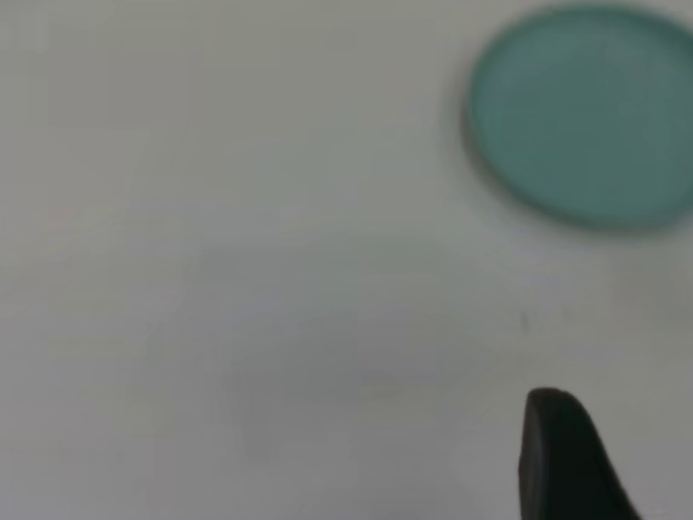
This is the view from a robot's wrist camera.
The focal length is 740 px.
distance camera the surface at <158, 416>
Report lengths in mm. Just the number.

454

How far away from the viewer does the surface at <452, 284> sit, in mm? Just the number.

485

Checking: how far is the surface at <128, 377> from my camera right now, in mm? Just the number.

467

